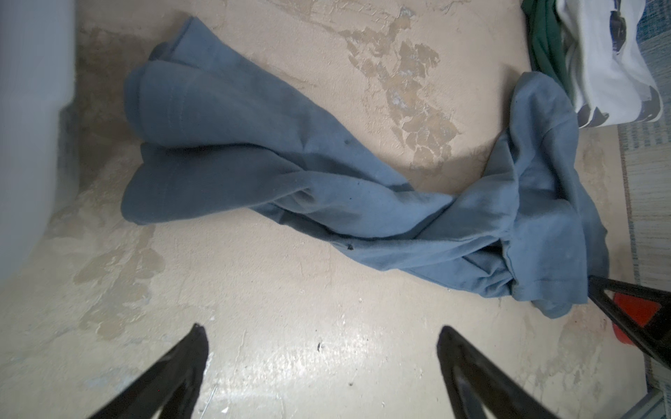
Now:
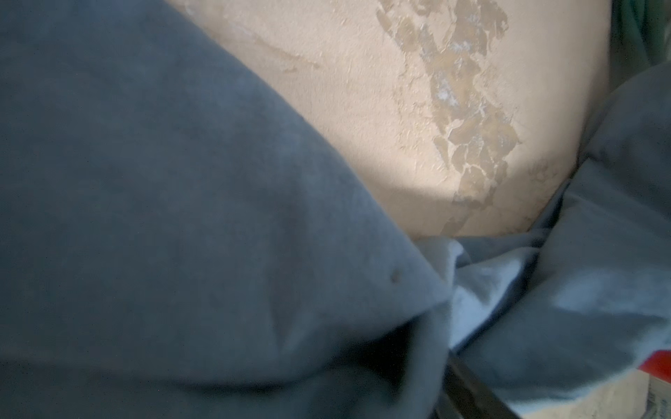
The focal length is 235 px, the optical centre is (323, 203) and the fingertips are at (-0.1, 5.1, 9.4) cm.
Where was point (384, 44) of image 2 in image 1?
[354, 73]
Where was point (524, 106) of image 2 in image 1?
[459, 109]
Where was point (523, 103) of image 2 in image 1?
[459, 107]
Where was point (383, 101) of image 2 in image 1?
[356, 105]
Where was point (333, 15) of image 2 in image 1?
[323, 60]
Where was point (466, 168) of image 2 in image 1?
[417, 147]
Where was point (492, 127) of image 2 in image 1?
[435, 122]
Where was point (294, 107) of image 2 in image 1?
[305, 95]
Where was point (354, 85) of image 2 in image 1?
[337, 96]
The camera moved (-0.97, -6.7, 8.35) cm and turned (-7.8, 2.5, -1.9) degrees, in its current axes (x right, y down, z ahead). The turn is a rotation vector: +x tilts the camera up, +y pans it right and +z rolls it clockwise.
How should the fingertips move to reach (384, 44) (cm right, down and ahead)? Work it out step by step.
Match in image 1: (354, 73)
Lens distortion: small
With the camera's turn undone = (354, 73) rotated by (7.8, -2.5, 1.9) degrees = (351, 29)
Parallax in x = 351 − 384 = -33 px
Pixels from centre = 351 − 323 = 28 px
Depth = (focal length × move right − pixels from centre × move ahead) ÷ parallax = (235 × (-0.97) − 28 × 8.35) ÷ (-33) = (-227.95 − 233.8) ÷ (-33) = -461.75 ÷ (-33) = 14.0 cm
Right of the camera ≈ 3.7 cm
Down from the camera ≈ -8.9 cm
From the fingertips = (right, down, depth) − fingertips = (3.7, -8.9, 14.0) − (-0.1, 5.1, 9.4) = (3.8, -14.0, 4.6) cm
Between the fingers? no
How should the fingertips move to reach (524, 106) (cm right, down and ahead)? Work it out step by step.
Match in image 1: (459, 109)
Lens distortion: small
With the camera's turn undone = (459, 109) rotated by (7.8, -2.5, 1.9) degrees = (458, 77)
Parallax in x = 458 − 524 = -66 px
Pixels from centre = 458 − 323 = 135 px
Depth = (focal length × move right − pixels from centre × move ahead) ÷ parallax = (235 × (-0.97) − 135 × 8.35) ÷ (-66) = (-227.95 − 1127.25) ÷ (-66) = -1355.2 ÷ (-66) = 20.5 cm
Right of the camera ≈ 17.6 cm
Down from the camera ≈ -8.0 cm
From the fingertips = (right, down, depth) − fingertips = (17.6, -8.0, 20.5) − (-0.1, 5.1, 9.4) = (17.7, -13.1, 11.1) cm
Between the fingers? no
